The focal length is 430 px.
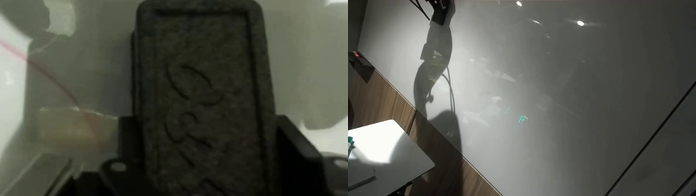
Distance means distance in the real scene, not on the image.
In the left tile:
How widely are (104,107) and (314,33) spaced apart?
0.105m

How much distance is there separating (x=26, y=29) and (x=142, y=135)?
3.27 inches

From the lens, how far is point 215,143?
15.9 cm

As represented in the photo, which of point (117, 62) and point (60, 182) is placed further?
point (117, 62)

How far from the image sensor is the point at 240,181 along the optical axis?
6.04 inches

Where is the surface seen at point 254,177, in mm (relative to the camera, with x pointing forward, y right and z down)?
(154, 28, 28)

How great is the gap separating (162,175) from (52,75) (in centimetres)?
7.1

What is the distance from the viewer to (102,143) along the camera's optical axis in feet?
0.597

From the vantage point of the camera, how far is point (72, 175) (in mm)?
116

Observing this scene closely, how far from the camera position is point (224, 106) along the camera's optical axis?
0.542 feet

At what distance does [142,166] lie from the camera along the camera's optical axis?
13.8 cm

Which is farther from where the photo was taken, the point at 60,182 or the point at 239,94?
the point at 239,94

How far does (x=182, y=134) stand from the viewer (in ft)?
0.521

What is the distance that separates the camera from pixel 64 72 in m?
0.187

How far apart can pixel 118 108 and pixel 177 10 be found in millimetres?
49

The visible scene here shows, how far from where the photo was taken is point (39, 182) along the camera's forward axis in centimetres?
11.0

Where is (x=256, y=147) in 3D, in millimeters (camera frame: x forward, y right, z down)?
(160, 30, 18)

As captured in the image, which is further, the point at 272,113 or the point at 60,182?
the point at 272,113

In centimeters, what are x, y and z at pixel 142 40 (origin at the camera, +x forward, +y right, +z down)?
(16.8, -1.3, -2.2)

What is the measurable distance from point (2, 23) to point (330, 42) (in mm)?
153
